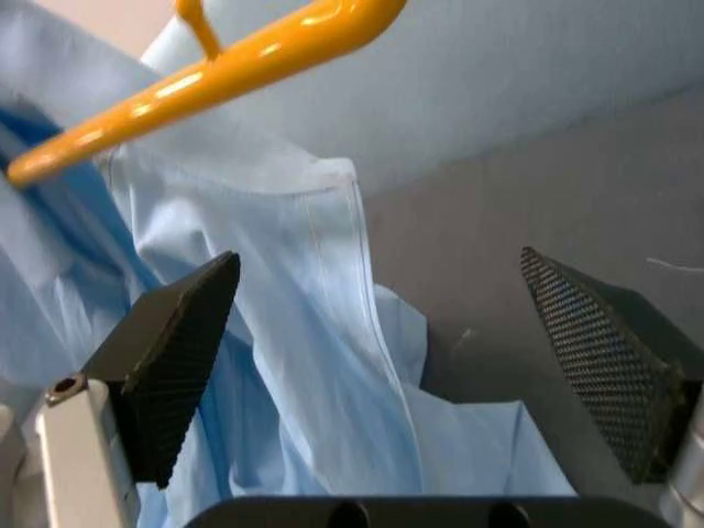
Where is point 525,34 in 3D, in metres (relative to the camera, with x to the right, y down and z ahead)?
(0.223, -0.217, 0.441)

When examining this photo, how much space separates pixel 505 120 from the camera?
0.505 meters

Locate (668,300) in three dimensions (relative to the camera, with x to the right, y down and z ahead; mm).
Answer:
(252, 21, 275)

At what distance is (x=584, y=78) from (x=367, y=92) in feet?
0.957

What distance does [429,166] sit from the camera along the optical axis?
587 mm

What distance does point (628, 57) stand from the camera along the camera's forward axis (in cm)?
41.3

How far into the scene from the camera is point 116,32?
2.505 ft

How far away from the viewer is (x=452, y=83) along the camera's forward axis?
0.506 meters

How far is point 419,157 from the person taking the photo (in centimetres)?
58.6

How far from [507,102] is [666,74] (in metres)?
0.169

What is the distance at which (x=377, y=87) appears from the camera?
546 millimetres

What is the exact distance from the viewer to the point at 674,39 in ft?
1.275

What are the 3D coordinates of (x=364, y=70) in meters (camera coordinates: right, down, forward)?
(0.026, -0.223, 0.541)

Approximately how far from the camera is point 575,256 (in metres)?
0.342

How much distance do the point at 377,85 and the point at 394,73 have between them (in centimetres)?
3.0
